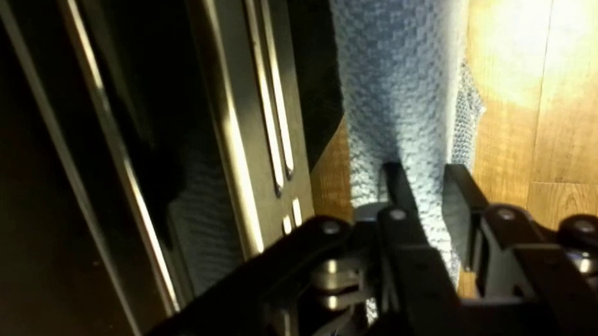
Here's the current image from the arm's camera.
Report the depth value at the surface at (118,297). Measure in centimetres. 14.7 cm
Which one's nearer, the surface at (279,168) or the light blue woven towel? the light blue woven towel
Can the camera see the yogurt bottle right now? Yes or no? no
